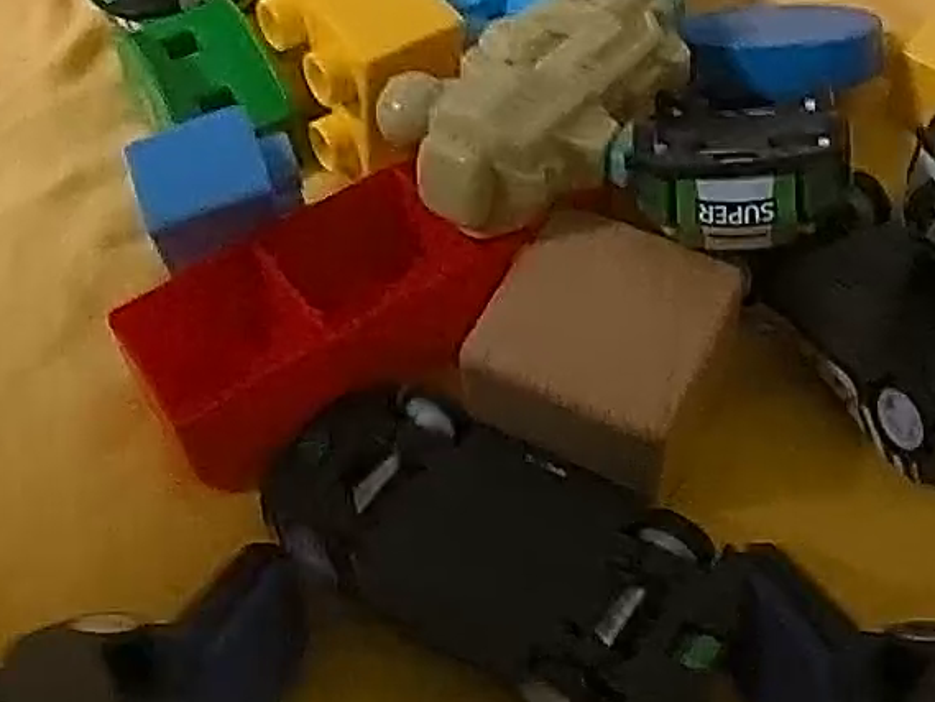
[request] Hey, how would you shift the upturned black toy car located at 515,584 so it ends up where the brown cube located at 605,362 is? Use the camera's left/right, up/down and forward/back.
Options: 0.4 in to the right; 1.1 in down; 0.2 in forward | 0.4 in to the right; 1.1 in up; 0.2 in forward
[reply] 0.4 in to the right; 1.1 in up; 0.2 in forward
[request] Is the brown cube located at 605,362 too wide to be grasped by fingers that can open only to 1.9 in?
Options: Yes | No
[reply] No
